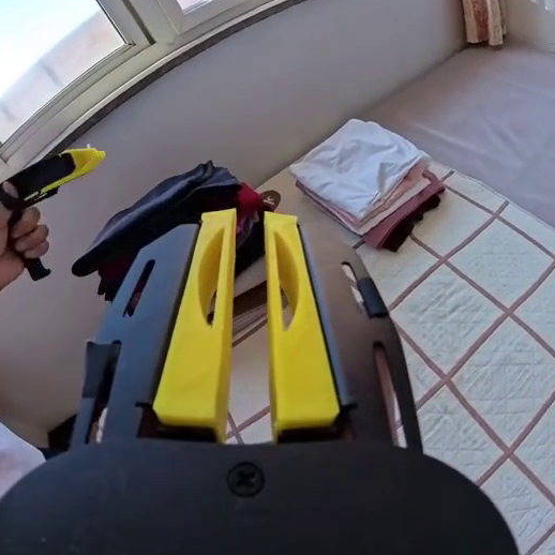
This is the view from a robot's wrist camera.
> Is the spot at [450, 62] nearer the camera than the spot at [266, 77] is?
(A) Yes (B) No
B
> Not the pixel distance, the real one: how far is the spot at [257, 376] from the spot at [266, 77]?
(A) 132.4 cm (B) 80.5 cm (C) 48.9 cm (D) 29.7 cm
B
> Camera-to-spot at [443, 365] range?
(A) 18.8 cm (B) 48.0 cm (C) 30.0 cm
B
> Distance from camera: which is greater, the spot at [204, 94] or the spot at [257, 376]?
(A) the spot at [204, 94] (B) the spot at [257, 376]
A
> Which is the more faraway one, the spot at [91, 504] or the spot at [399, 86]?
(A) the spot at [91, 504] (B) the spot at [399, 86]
B
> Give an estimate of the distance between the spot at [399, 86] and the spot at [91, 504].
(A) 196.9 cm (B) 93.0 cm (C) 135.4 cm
C
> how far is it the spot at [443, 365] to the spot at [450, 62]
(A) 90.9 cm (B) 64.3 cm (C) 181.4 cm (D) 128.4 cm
D
